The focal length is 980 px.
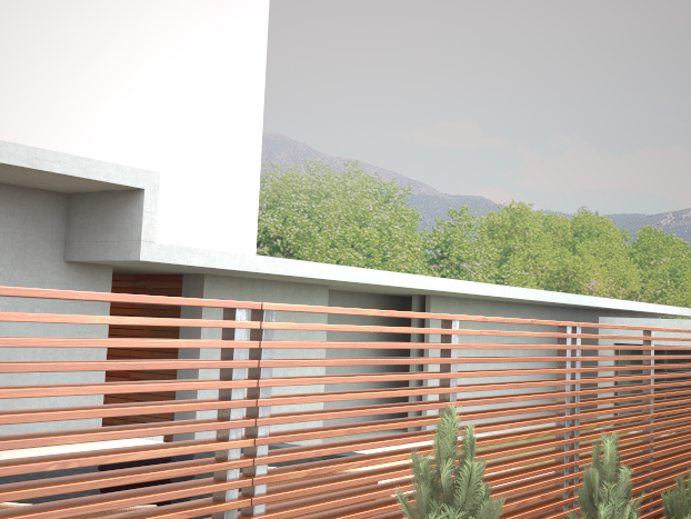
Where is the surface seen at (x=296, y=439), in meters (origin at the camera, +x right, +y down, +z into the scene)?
(-0.23, 0.83, 4.61)

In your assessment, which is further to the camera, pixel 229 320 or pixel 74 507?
pixel 229 320

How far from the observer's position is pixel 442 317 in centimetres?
572

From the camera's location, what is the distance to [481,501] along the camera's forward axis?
4265 mm

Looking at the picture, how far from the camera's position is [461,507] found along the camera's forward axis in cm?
418

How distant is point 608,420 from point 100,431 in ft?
17.2

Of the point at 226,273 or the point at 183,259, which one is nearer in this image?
the point at 183,259

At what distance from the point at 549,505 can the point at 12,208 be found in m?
8.54

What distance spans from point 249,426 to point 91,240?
30.6ft

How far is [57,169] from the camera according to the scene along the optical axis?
37.8 ft

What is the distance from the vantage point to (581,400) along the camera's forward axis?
764cm

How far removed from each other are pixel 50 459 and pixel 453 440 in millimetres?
1655

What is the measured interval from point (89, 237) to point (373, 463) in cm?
890

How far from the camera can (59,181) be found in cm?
1231

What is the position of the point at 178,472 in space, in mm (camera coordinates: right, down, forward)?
(-669, 853, 4001)

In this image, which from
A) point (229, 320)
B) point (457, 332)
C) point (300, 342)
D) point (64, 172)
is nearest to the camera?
point (229, 320)

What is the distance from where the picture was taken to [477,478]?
4.15 metres

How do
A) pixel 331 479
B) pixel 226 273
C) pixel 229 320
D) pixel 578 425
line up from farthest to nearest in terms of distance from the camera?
pixel 226 273
pixel 578 425
pixel 331 479
pixel 229 320

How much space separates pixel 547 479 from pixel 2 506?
12.9 feet

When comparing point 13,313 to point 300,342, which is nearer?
point 13,313

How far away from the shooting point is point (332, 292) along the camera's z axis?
20.9 m

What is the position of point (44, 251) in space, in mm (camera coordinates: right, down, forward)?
(-4000, -108, 13212)

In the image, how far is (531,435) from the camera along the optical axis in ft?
21.9
